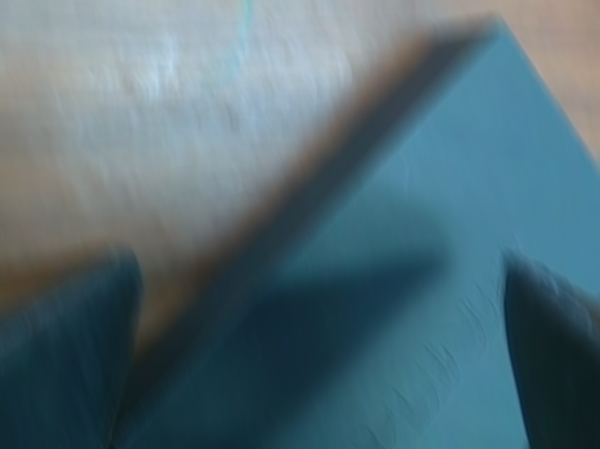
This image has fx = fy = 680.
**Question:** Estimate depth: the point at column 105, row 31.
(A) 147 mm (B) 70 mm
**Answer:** A

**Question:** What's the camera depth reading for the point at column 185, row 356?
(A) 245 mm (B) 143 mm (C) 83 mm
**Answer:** B

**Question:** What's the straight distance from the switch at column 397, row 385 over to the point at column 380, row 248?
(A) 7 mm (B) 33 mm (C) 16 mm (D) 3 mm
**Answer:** B

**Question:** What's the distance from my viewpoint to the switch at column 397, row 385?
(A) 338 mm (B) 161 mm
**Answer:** B

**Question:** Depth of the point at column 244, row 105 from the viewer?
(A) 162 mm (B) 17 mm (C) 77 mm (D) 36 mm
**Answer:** A

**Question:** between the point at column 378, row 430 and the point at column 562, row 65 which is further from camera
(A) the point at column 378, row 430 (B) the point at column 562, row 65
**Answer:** B

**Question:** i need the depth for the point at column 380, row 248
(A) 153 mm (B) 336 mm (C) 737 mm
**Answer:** A

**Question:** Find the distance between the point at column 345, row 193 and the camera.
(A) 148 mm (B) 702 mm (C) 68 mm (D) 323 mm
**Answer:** A

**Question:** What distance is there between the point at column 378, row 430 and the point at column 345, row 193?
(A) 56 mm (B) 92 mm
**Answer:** A

